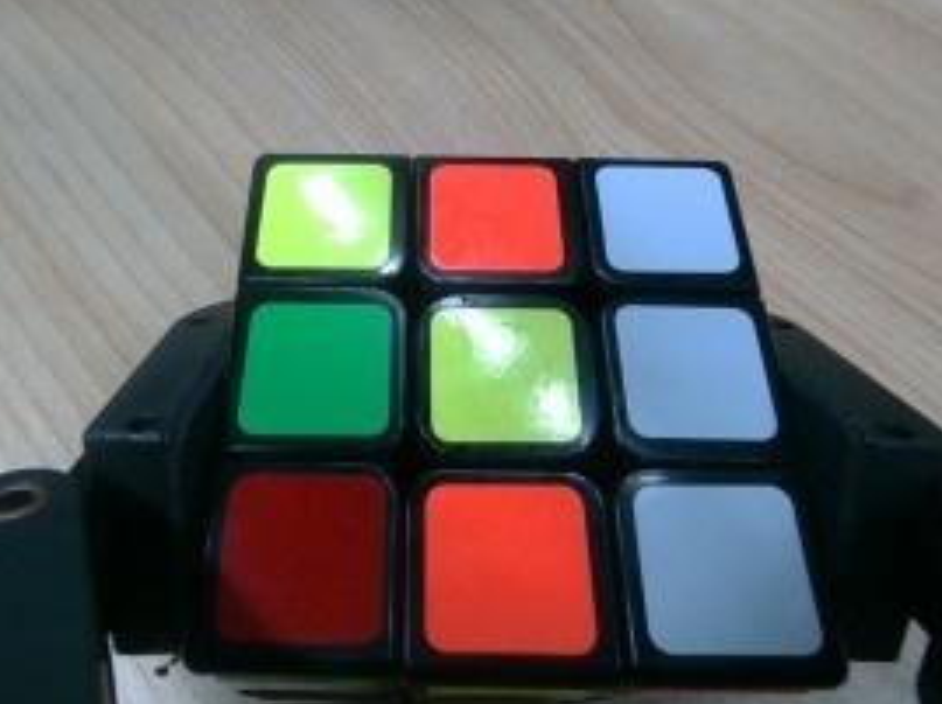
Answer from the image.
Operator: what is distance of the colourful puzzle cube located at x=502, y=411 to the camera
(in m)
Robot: Depth: 0.065 m.
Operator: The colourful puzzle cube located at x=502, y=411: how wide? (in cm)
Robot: Approximately 4.7 cm.
